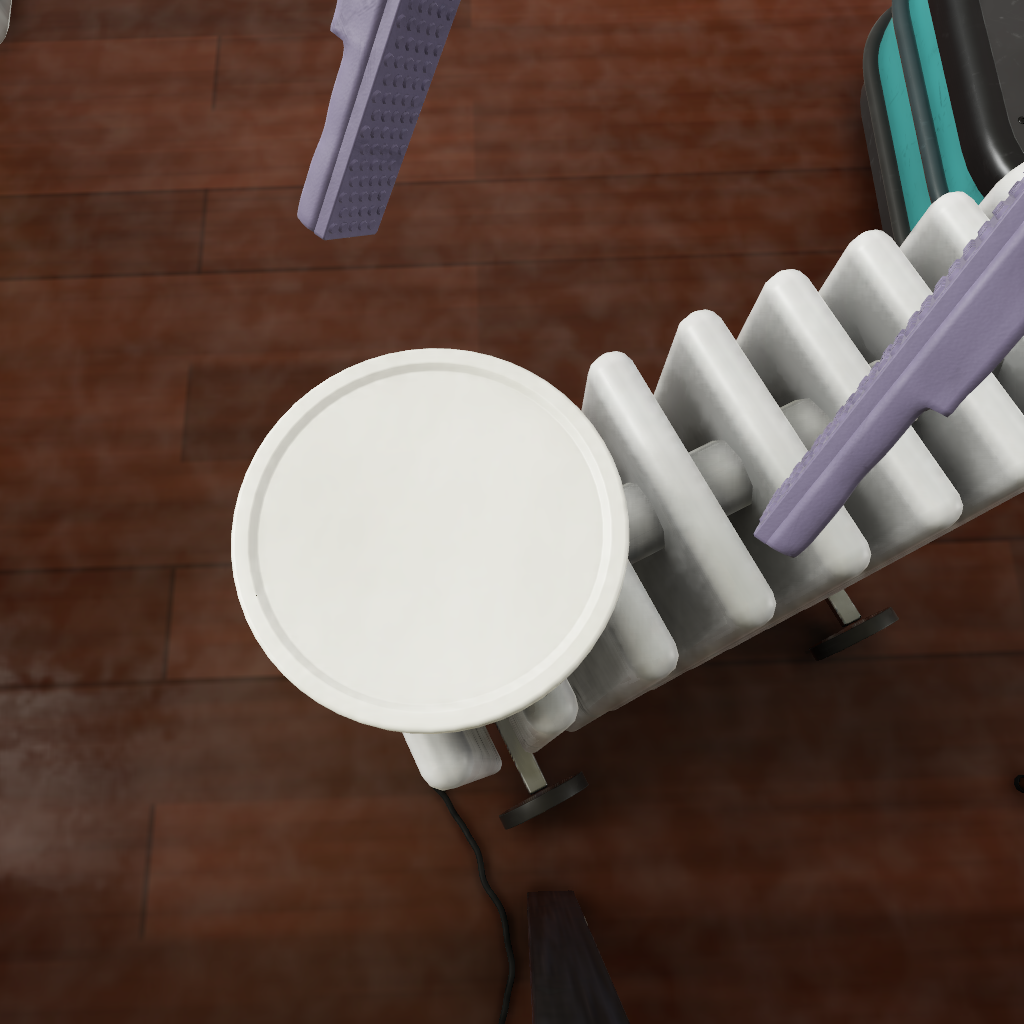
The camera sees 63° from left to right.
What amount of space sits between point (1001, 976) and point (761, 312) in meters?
0.766

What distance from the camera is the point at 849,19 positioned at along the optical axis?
1.123m

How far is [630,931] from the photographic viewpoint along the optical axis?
805mm

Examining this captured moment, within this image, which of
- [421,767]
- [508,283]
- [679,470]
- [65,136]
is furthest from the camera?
[65,136]

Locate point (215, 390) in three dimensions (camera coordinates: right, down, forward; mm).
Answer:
(-345, -141, 973)

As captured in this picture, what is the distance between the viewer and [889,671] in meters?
0.874

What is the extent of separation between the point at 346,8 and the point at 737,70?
1.076m

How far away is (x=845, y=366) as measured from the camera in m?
0.333

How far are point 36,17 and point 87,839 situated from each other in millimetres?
1065

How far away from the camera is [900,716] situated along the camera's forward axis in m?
0.860

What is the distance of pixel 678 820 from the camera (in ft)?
2.734

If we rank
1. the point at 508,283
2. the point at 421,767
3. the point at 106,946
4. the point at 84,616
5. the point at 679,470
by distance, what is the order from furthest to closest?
the point at 508,283, the point at 84,616, the point at 106,946, the point at 679,470, the point at 421,767

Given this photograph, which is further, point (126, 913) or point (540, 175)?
point (540, 175)

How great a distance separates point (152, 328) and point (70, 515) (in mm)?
241

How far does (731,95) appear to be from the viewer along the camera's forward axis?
1.089 m

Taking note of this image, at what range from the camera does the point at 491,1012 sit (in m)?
0.786

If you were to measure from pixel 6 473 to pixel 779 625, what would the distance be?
87.2cm

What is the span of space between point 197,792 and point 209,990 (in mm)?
181

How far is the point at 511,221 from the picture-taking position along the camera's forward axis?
103.6cm

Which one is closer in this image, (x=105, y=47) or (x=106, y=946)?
(x=106, y=946)

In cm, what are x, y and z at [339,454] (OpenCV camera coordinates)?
(-4.8, -1.6, 23.5)

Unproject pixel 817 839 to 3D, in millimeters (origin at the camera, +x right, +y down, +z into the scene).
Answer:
(302, 324, 827)

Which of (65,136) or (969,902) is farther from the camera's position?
(65,136)
